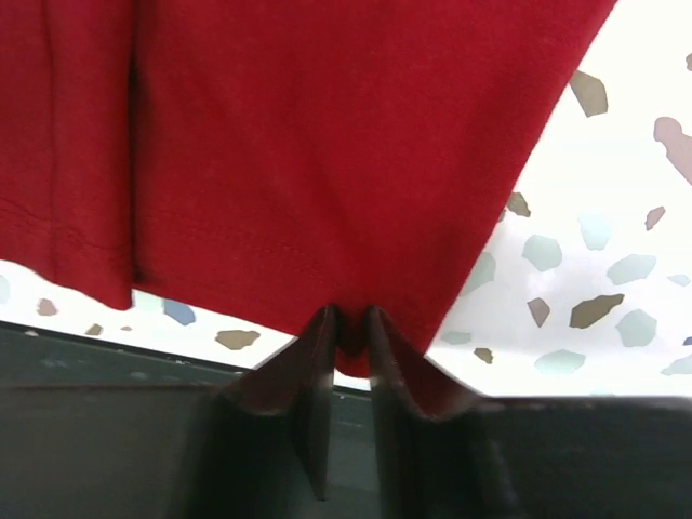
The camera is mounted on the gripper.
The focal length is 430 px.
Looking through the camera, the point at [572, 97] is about 121 mm away.
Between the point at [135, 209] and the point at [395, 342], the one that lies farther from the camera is the point at [135, 209].
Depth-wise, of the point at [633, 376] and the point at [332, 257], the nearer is the point at [332, 257].
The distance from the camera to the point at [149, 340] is 181 mm.
